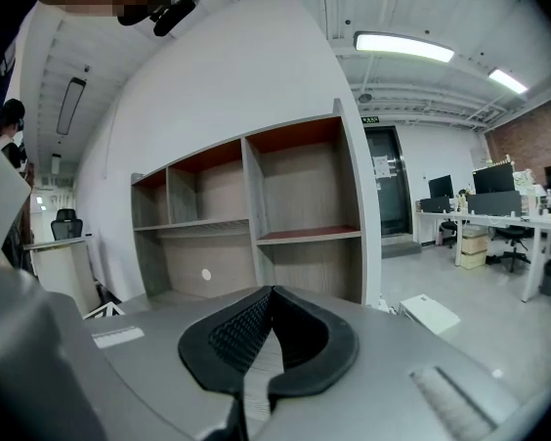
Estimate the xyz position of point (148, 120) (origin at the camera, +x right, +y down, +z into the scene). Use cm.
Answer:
(-81.2, -63.3, 64.6)

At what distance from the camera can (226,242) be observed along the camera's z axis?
1.721ft

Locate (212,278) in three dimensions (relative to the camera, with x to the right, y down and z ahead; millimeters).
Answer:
(-257, 239, 557)

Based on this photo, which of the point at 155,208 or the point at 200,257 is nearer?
the point at 200,257

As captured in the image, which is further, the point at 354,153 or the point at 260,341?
the point at 354,153

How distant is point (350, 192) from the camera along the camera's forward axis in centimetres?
34.1

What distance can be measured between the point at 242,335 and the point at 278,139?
0.42 meters

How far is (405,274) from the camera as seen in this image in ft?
5.86

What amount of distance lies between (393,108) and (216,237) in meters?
3.87

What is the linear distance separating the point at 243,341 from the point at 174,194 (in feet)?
1.74

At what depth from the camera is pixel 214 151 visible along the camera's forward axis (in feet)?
1.30

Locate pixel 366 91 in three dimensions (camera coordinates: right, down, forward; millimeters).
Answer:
(1432, -1983, 1600)

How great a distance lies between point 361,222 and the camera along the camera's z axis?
0.952 feet

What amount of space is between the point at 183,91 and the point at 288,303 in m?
1.03

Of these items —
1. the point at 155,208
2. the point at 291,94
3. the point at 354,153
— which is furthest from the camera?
the point at 155,208

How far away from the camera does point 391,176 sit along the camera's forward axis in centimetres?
268.7

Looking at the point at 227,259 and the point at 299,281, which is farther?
the point at 227,259

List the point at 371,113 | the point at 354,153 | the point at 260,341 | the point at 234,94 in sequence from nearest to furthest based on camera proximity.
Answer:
the point at 260,341 < the point at 354,153 < the point at 234,94 < the point at 371,113

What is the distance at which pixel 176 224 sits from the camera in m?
0.43

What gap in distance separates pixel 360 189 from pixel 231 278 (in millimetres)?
516

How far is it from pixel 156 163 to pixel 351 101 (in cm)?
92.3

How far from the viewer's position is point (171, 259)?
2.034 ft

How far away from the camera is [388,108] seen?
82.72 inches
